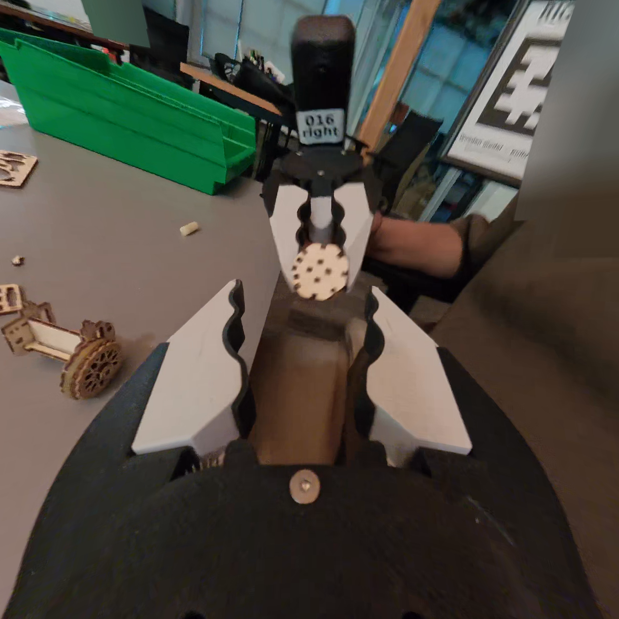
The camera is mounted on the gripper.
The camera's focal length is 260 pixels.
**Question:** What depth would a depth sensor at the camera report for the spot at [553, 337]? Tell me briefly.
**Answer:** About 15.5 cm from the camera.

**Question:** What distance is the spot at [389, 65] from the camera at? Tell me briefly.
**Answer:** 211.2 cm.

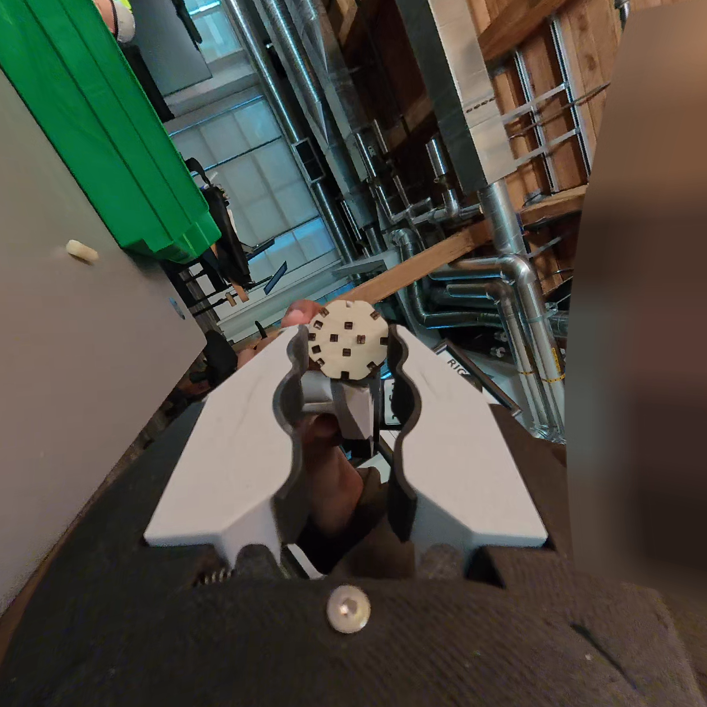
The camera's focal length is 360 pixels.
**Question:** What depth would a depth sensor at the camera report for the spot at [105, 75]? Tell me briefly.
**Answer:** About 35.3 cm from the camera.

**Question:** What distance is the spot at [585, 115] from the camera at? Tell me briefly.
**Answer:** 256.0 cm.

